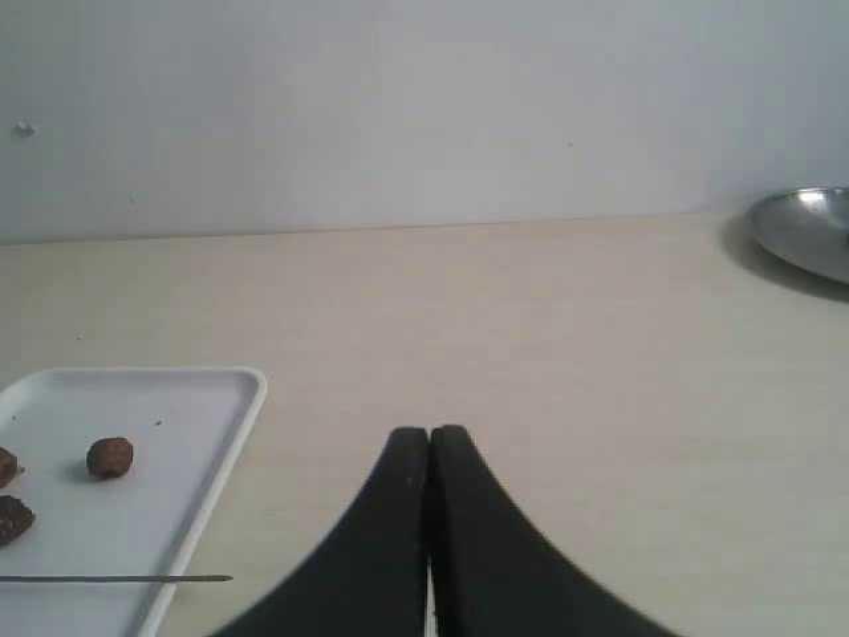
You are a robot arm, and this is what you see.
(1) how far to the white tray seen at (137, 523) from the fingertips
A rough figure will do.
Solution: The white tray seen at (137, 523) is 0.31 metres away.
